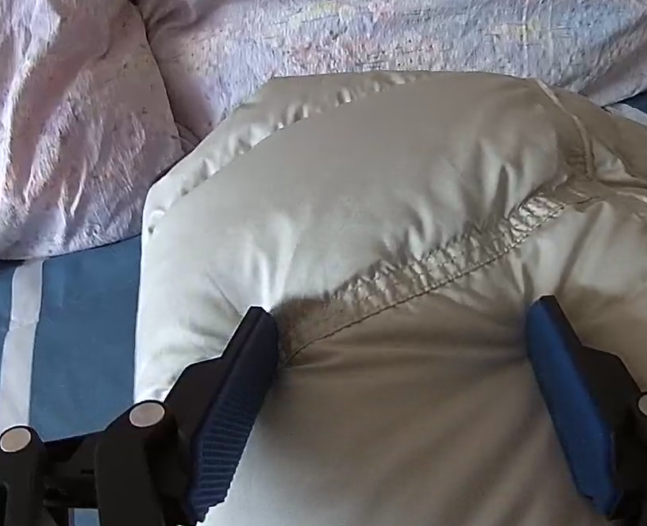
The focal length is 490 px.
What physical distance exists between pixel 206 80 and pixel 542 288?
0.287m

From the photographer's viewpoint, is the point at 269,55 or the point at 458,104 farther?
the point at 269,55

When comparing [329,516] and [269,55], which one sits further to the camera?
[269,55]

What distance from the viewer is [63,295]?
1.018ft

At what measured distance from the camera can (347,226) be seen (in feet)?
0.423

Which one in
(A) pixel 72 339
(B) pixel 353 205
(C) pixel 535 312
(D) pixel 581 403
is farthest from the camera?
(A) pixel 72 339

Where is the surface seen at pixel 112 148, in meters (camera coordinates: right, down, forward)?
(-0.146, -0.072, 0.305)

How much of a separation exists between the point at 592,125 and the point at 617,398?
0.109 meters

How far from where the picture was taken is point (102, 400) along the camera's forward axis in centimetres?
24.4

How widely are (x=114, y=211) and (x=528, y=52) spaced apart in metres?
0.326

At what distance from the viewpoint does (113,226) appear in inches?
13.11

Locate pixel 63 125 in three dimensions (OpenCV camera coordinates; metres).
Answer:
(-0.178, -0.083, 0.287)

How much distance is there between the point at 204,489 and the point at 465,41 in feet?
1.080

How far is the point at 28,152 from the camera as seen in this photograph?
0.285 metres

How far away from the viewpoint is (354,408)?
111 mm

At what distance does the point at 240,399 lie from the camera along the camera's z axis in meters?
0.100

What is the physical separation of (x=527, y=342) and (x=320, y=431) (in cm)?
5.5

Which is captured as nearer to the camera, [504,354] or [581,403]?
[581,403]

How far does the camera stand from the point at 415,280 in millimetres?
123

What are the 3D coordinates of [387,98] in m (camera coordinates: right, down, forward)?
(0.020, -0.054, 0.153)

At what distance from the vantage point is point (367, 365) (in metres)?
0.116

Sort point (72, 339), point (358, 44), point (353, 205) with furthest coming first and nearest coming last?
1. point (358, 44)
2. point (72, 339)
3. point (353, 205)

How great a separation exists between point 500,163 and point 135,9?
1.111ft
